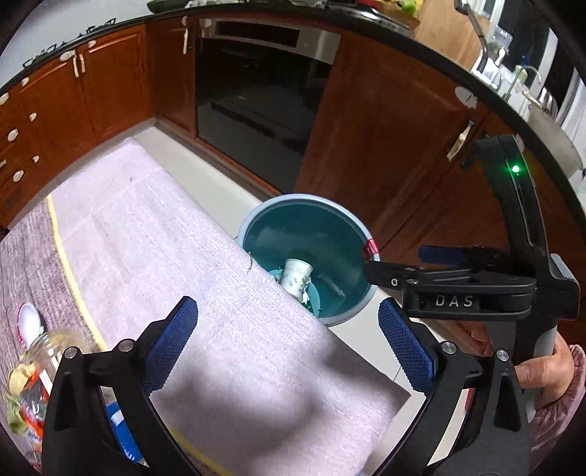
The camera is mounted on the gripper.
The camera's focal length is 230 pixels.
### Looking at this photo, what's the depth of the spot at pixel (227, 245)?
About 26 centimeters

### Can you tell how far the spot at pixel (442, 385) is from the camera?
About 5 centimeters

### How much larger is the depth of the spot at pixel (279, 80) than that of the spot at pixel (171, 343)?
About 45 centimeters

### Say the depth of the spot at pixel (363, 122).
About 48 centimeters

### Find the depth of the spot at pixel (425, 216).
About 52 centimeters

